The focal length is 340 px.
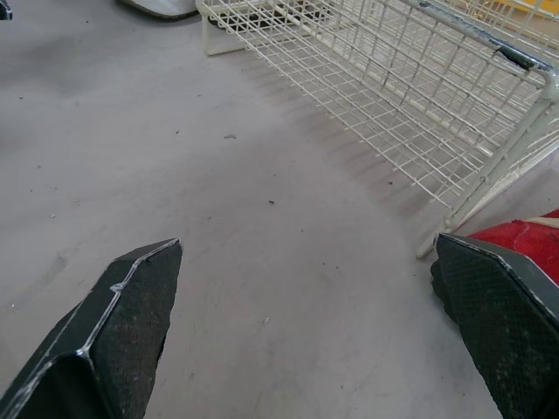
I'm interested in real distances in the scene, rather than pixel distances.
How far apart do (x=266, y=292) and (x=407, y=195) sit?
11.5 centimetres

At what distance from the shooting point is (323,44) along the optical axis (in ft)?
1.03

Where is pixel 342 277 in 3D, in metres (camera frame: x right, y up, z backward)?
(0.033, -0.035, -0.179)

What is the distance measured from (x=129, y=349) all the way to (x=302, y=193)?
15.7 cm

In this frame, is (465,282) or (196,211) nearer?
(465,282)

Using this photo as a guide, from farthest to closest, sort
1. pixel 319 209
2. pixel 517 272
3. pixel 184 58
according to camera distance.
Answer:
pixel 184 58 → pixel 319 209 → pixel 517 272

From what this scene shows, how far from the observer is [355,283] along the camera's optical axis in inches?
6.99

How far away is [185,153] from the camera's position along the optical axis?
0.731 feet

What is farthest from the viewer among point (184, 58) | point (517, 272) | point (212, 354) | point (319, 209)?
point (184, 58)

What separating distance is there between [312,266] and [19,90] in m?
0.24

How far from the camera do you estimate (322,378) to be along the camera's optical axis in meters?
0.15

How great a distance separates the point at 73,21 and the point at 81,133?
0.16 m

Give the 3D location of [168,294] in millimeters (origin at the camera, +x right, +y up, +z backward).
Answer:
(-29, -22, -89)

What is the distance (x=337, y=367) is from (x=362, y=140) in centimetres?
16.1

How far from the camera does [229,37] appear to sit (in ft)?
1.06

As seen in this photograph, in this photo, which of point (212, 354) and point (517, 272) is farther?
point (212, 354)

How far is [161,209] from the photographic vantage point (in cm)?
19.3

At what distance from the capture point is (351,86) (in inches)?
11.47

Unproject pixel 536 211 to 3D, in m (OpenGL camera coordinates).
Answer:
(0.166, 0.000, -0.217)

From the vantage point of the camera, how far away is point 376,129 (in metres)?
0.26

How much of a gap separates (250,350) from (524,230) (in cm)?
13.7

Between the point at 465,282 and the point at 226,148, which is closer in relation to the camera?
the point at 465,282

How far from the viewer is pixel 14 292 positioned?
15.5cm
